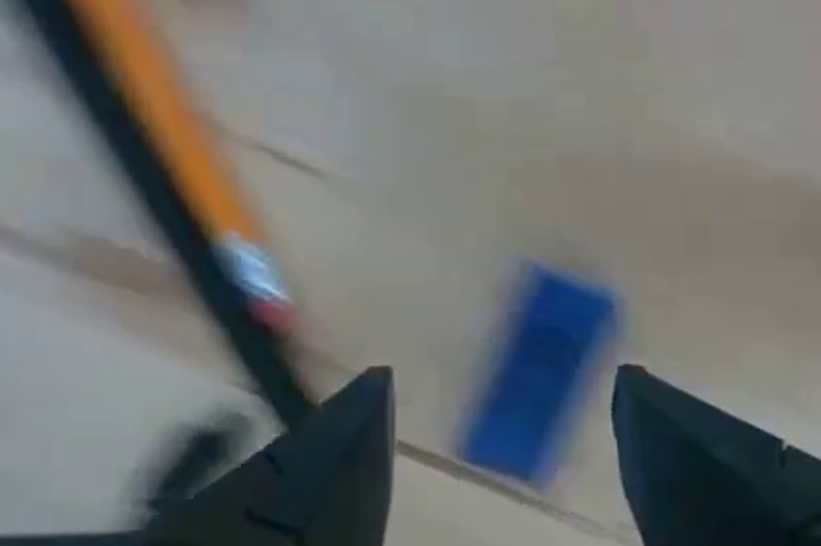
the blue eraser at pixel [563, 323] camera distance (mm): 133
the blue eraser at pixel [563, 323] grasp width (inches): 0.8
